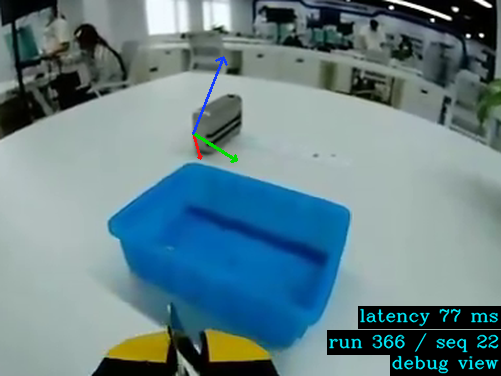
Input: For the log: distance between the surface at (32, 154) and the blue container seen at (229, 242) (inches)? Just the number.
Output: 16.8
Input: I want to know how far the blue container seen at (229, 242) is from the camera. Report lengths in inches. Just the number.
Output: 10.2
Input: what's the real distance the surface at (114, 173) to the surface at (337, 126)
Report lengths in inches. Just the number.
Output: 17.9
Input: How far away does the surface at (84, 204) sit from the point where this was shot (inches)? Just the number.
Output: 11.4
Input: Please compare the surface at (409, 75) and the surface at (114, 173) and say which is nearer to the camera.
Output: surface at (114, 173)
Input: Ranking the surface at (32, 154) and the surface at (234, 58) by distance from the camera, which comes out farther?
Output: surface at (234, 58)
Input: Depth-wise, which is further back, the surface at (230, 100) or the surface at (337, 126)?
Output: surface at (337, 126)
